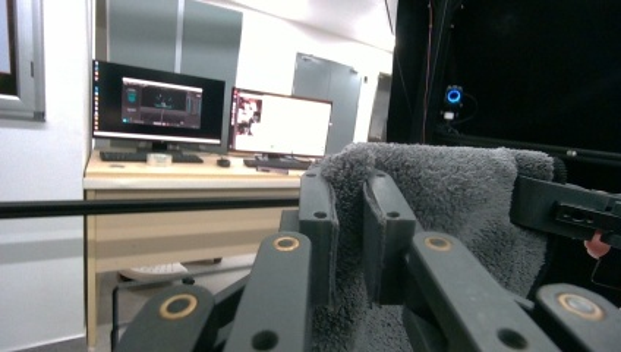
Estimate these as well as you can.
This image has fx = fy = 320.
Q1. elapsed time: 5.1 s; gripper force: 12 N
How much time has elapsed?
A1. 5.1 s

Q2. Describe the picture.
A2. A robot gripper holds a grey fuzzy towel in a room with a desk and two lit monitors in the background.

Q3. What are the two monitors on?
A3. a wooden desk

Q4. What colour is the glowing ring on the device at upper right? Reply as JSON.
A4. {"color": "blue"}

Q5. If I'm looking through this camera, how far away is the surface at [57, 72]? Answer in a sentence.
A5. The z-distance from the camera to the surface at [57, 72] is 103 cm.

